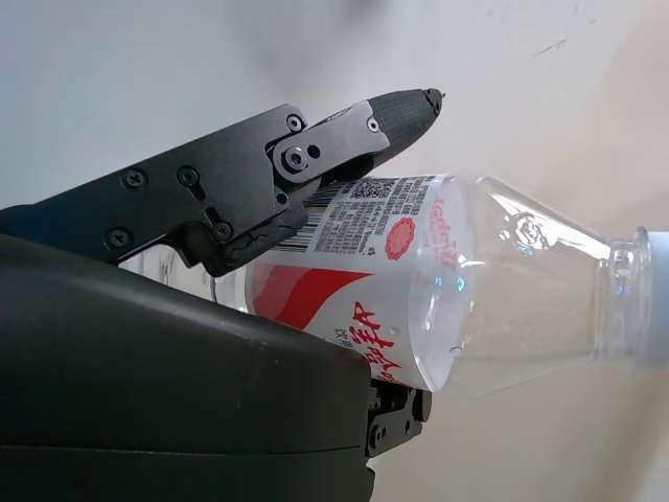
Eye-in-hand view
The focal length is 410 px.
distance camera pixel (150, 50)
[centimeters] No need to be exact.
17 centimeters
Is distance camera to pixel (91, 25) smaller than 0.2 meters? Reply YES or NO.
YES
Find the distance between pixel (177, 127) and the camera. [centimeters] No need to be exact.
19 centimeters
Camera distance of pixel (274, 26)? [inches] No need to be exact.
8 inches
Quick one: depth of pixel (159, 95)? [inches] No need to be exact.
7 inches
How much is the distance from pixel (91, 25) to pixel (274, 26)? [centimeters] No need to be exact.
9 centimeters
